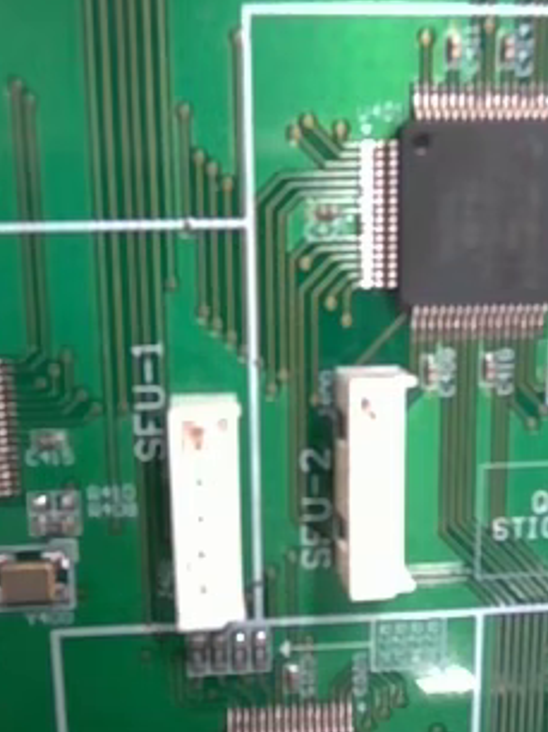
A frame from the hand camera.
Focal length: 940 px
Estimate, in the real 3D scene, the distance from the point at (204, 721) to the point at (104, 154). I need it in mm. roughly 34 mm
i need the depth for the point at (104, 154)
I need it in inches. Around 2.1 in.
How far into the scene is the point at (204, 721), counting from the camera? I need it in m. Estimated at 0.056 m.
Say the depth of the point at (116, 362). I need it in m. 0.053 m.
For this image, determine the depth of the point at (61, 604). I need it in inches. About 2.2 in from the camera.
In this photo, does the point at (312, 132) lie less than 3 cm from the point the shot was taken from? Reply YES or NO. NO
